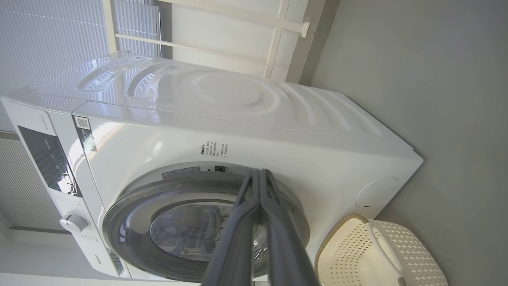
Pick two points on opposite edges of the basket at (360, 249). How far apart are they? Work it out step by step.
Real span ≈ 24.1 cm
Opposite edges: (318, 249), (426, 249)
Apparent span = 426 - 318 = 108 px
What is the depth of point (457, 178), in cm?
34.7
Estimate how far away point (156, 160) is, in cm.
34.8
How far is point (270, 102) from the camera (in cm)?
47.2
